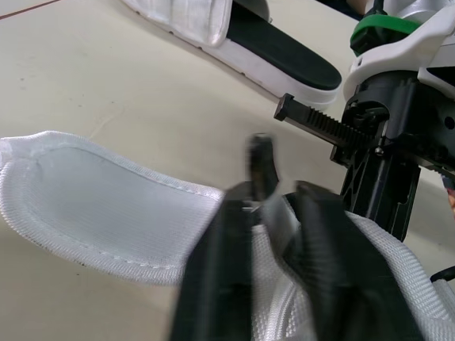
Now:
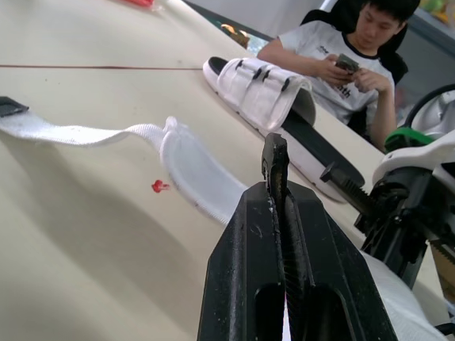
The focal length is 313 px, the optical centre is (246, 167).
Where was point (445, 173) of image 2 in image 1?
[435, 77]
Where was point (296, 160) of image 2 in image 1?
[254, 75]
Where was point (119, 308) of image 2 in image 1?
out of view
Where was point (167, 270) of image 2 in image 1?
[106, 299]
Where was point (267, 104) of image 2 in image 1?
[202, 11]
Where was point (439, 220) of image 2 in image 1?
[432, 144]
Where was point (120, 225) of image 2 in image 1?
[28, 265]
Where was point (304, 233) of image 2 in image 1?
on the gripper
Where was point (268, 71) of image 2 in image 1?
out of view
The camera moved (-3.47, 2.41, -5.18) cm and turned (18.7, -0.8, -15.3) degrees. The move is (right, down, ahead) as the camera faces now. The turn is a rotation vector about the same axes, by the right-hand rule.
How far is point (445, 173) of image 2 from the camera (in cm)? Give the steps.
Same point in image 1: (435, 77)
Lens distortion: small
Corrected for the turn = (435, 77) rotated by (-18.7, 0.8, 15.3) degrees = (442, 233)
Disparity in y = 233 - 173 = 60 px
Pixels from centre = 233 - 167 = 66 px
Depth = (focal length * move down - pixels from centre * move ahead) / disparity = (313 * 2.41 - 66 * (-5.18)) / 60 = (754.33 - (-341.88)) / 60 = 1096.21 / 60 = 18.3 cm
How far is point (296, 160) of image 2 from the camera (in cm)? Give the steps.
Same point in image 1: (254, 75)
Lens distortion: small
Corrected for the turn = (254, 75) rotated by (-18.7, 0.8, 15.3) degrees = (268, 184)
Disparity in x = 268 - 296 = -28 px
Pixels from centre = 268 - 246 = 22 px
Depth = (focal length * move right - pixels from centre * move ahead) / disparity = (313 * (-3.47) - 22 * (-5.18)) / (-28) = (-1086.11 - (-113.96)) / (-28) = -972.15 / (-28) = 34.7 cm
